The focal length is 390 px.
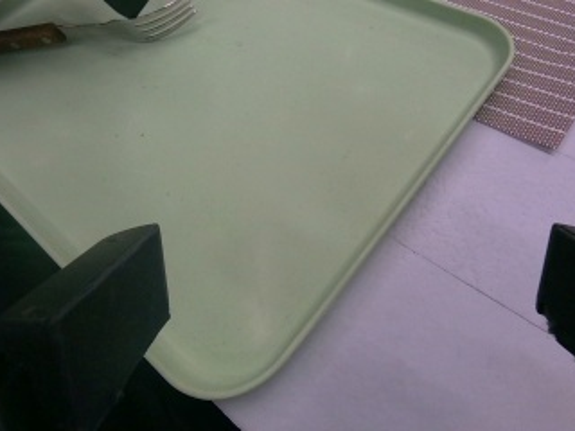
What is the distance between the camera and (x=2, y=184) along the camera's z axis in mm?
248

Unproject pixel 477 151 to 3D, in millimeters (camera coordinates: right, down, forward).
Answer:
(103, -35, 205)

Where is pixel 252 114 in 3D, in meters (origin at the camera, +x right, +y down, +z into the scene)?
(-0.021, -0.062, 0.242)

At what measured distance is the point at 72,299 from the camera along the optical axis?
0.209 ft

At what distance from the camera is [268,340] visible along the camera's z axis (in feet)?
0.56

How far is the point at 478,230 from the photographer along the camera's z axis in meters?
0.18

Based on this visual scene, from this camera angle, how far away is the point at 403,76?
23.5cm

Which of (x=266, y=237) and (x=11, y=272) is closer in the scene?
(x=266, y=237)

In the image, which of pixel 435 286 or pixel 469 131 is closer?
pixel 435 286

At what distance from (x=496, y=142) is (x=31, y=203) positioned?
0.27 m

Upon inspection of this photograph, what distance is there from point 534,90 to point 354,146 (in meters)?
0.11

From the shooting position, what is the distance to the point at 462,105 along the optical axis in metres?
0.22

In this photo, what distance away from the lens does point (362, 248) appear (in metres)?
0.18

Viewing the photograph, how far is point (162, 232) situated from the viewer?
210 mm

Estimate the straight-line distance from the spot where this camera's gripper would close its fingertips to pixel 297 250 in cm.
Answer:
8.1

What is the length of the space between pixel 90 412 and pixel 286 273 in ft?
0.41

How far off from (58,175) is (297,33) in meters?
0.18

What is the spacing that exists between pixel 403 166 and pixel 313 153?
0.05 meters

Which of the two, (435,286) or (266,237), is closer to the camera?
(435,286)

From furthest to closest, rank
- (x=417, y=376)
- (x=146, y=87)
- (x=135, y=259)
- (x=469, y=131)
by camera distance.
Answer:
1. (x=146, y=87)
2. (x=469, y=131)
3. (x=417, y=376)
4. (x=135, y=259)

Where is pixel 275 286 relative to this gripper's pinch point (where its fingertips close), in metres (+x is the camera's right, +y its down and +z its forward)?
(-0.022, 0.025, 0.073)

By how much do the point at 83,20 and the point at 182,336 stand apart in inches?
11.15

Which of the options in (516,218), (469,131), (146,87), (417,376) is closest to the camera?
(417,376)

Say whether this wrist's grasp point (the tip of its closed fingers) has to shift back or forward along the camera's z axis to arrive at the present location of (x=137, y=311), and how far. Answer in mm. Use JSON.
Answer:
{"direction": "back", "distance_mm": 30}

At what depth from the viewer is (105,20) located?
32.1cm

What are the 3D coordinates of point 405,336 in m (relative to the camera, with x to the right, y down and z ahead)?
(0.052, 0.053, 0.167)

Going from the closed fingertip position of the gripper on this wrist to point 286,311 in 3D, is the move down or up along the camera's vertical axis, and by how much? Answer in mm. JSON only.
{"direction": "down", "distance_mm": 35}
